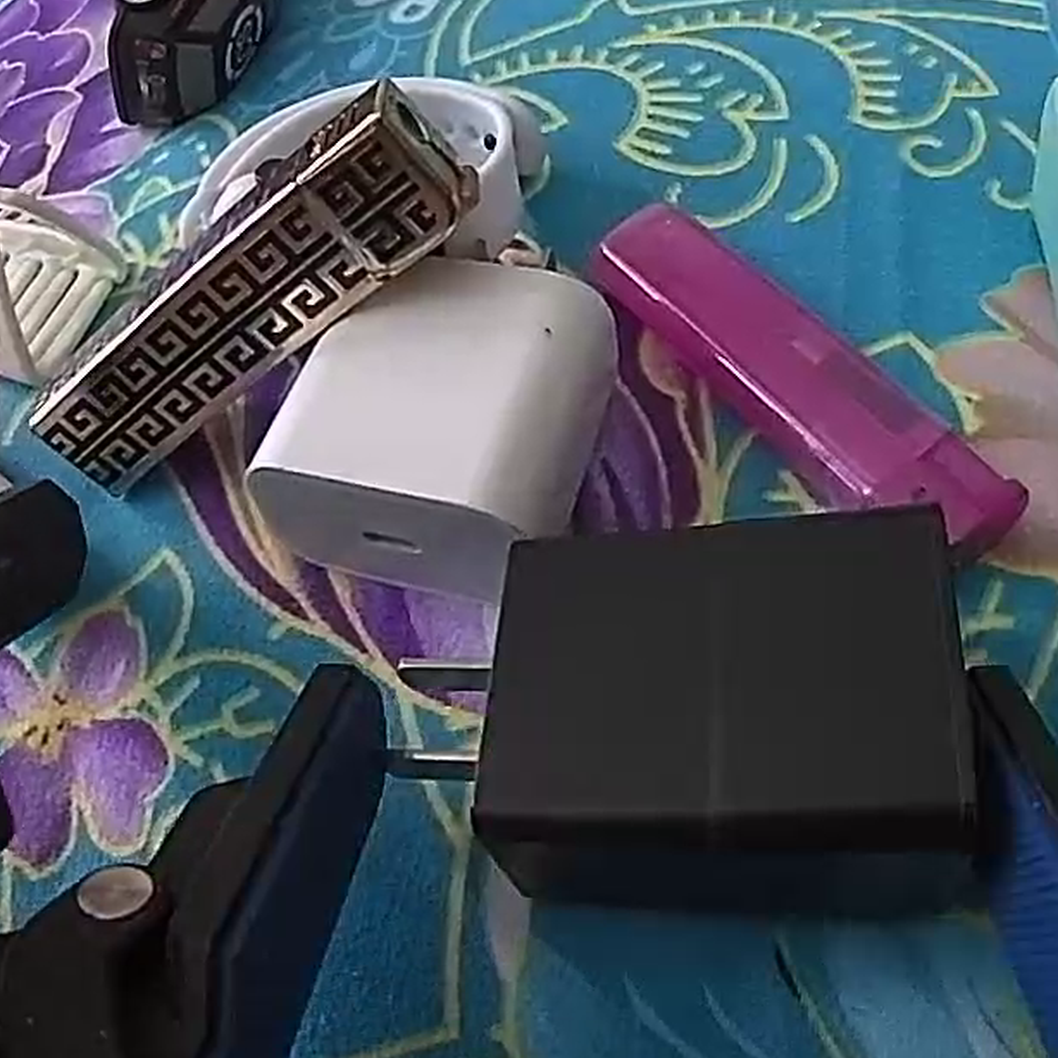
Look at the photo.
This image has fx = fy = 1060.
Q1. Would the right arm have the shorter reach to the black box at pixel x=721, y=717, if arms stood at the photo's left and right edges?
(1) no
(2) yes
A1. 2

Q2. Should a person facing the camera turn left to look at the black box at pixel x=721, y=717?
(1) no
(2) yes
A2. 2

